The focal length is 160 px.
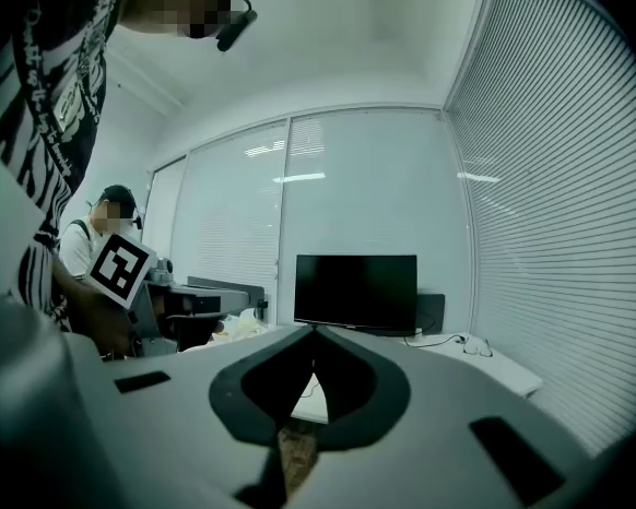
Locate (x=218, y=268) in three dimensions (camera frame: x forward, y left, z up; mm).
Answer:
(1225, 824, -119)

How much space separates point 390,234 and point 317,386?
873mm

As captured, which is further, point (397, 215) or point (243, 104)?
point (243, 104)

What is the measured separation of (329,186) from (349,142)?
38.9cm

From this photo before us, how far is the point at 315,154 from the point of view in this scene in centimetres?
110.2

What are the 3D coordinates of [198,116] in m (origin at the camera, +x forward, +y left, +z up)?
(1.520, 1.663, 1.915)

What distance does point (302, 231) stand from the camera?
1.09m

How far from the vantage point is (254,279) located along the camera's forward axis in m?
1.13

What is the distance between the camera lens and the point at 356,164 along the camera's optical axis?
3.383 ft

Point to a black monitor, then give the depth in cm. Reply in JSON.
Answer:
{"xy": [355, 292], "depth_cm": 81.1}

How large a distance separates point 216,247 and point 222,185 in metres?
0.57

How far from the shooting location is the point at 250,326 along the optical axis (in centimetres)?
89.6

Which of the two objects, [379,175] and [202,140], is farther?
[202,140]

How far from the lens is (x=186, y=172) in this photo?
1.45 m

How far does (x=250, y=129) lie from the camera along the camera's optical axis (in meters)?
1.26

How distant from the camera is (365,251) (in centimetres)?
99.1

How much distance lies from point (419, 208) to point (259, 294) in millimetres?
1194
